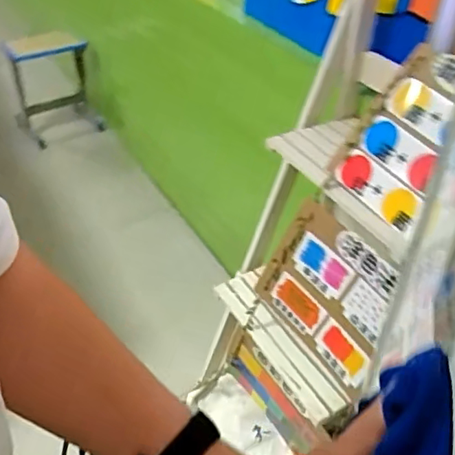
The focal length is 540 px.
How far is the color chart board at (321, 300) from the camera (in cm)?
89.1
